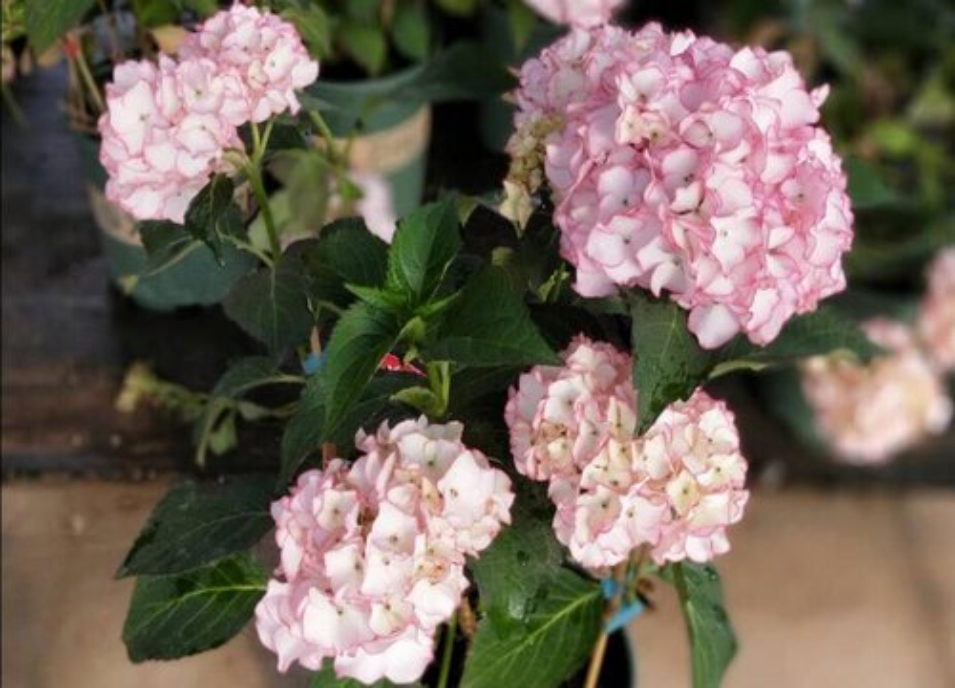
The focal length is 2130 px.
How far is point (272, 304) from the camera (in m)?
1.181
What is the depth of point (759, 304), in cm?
103.5
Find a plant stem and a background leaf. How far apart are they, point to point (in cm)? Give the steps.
Plant stem: at (260, 184), depth: about 118.7 cm
Background leaf: at (201, 526), depth: about 116.3 cm
Difference in the image plane: about 19.1 cm
Depth difference = 118.7 - 116.3 = 2.4 cm
Distance = sqrt(difference in the image plane^2 + depth difference^2) = sqrt(19.1^2 + 2.4^2) = 19.3 cm
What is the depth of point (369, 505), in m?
1.058
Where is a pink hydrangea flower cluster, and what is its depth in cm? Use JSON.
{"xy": [684, 176], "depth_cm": 102.7}
